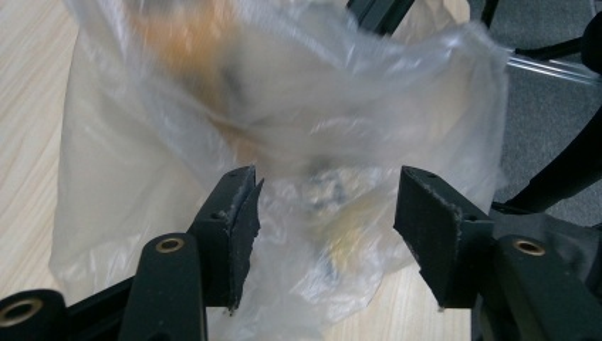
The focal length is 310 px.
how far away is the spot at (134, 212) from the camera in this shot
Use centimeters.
Approximately 23.1 cm

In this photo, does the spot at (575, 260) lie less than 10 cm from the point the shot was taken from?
No

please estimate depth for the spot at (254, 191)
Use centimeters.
Approximately 9.8 cm

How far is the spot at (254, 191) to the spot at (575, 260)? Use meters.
Approximately 0.371 m

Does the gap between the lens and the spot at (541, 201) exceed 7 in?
Yes

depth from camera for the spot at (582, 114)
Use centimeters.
Approximately 108.6 cm

